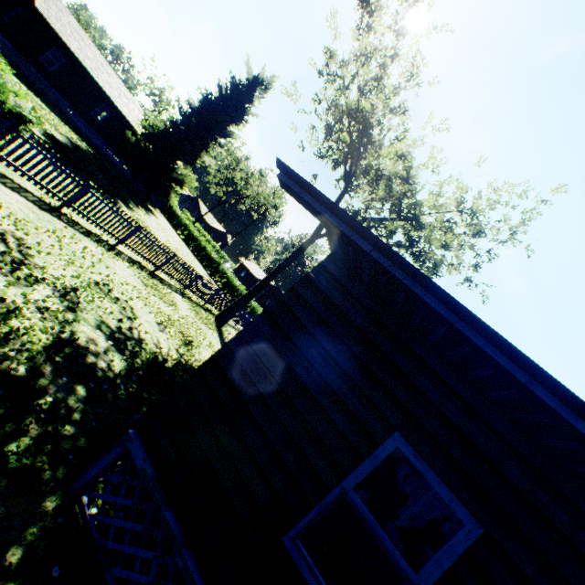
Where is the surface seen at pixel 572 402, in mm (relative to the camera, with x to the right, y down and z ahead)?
(1734, 682, 1811)

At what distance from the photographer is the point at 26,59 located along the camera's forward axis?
24.0m

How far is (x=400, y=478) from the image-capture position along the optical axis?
36.5 feet

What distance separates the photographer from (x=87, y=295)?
24.1 feet

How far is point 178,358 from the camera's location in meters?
9.38

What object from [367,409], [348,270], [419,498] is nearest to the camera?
[367,409]

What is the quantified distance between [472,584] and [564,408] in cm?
192

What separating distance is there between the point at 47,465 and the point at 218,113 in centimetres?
3710

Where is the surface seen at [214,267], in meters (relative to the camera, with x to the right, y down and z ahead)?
(-9.39, -3.02, 35.16)

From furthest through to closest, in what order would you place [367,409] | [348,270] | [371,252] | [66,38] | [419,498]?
[66,38]
[419,498]
[348,270]
[367,409]
[371,252]

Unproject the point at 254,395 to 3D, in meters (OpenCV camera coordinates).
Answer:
(-0.46, 1.25, 3.55)

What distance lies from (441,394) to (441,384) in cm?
10

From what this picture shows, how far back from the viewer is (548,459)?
2.72 metres

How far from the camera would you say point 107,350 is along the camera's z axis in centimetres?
646

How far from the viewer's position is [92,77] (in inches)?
1036

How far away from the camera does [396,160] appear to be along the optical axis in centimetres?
1853

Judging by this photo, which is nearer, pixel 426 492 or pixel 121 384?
pixel 121 384

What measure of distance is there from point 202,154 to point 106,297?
92.0 ft

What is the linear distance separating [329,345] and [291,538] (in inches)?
78.7

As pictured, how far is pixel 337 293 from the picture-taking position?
3.79 m

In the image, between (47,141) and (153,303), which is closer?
(153,303)

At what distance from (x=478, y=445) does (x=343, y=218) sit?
8.47 feet

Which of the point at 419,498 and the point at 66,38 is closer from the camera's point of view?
the point at 419,498
